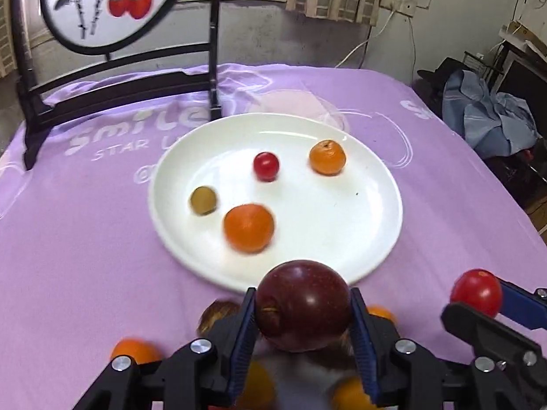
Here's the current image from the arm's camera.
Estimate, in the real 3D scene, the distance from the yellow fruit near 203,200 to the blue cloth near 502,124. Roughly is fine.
1.08 meters
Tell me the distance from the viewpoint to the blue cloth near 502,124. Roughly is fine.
0.77 meters
